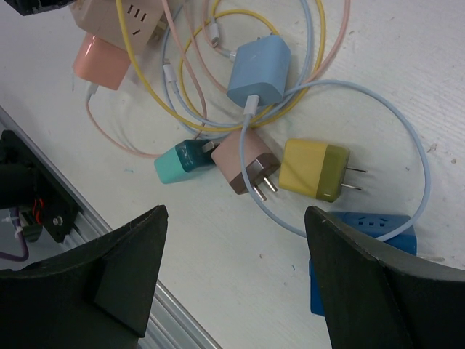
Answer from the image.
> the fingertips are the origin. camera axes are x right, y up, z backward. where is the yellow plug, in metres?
(0.056, 0.027, -0.056)
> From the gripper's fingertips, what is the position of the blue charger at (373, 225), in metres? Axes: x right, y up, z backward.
(0.089, -0.012, -0.034)
